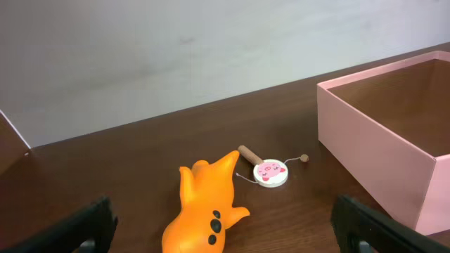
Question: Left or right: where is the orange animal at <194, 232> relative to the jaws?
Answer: left

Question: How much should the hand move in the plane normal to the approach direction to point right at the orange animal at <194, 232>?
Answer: left 2.9 cm and down 10.9 cm

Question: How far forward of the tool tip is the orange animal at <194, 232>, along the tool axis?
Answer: 7.6 cm

